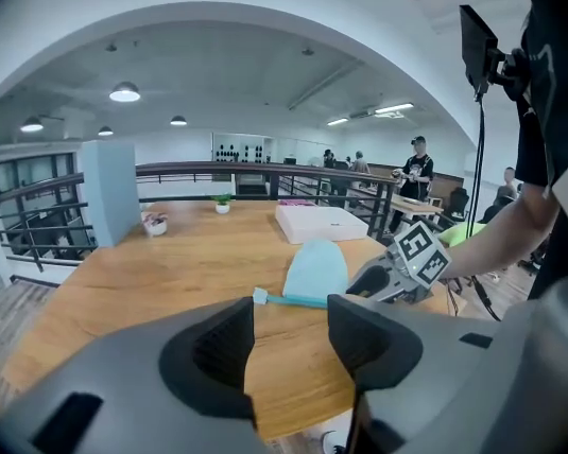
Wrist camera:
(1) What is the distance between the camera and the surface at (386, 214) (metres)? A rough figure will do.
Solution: 1.56 metres.
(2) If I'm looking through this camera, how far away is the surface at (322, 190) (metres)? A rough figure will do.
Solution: 2.95 metres.
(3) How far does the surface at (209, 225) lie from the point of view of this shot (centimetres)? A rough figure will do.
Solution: 60 centimetres.
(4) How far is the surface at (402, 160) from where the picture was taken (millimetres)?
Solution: 3957 millimetres.
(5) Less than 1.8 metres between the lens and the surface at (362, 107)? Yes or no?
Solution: No.
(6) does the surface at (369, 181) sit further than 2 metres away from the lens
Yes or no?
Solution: No.
